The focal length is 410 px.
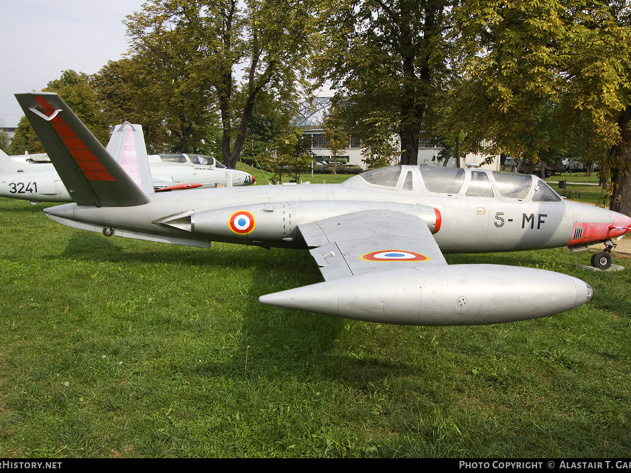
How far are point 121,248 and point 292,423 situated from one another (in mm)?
8574

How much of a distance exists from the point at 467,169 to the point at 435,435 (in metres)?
6.46

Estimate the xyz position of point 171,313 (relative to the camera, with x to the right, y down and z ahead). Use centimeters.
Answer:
(-229, 122, 661)

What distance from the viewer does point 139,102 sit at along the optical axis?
118 ft

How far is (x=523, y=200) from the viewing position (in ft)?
28.5

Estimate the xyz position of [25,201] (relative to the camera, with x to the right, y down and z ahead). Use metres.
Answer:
(-13.66, -1.63, 19.75)

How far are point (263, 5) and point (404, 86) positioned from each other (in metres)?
10.6

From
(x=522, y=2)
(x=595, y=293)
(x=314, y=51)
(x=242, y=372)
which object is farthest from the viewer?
(x=314, y=51)

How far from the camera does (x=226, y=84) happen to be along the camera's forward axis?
1019 inches

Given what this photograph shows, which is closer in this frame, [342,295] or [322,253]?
[342,295]

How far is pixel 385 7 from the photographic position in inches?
723

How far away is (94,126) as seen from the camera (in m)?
40.1

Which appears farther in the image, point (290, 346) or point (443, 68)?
point (443, 68)

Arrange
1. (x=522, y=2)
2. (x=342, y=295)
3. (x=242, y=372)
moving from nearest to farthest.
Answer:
1. (x=342, y=295)
2. (x=242, y=372)
3. (x=522, y=2)

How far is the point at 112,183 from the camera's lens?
814 centimetres

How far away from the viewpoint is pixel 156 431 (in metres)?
3.92

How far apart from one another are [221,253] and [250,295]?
12.1 feet

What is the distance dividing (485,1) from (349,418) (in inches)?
493

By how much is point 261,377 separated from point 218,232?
3990 millimetres

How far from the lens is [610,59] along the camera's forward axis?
33.8 feet

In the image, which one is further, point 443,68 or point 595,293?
point 443,68

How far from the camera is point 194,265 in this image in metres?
9.42

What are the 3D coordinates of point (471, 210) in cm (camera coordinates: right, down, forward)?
(321, -53, 842)
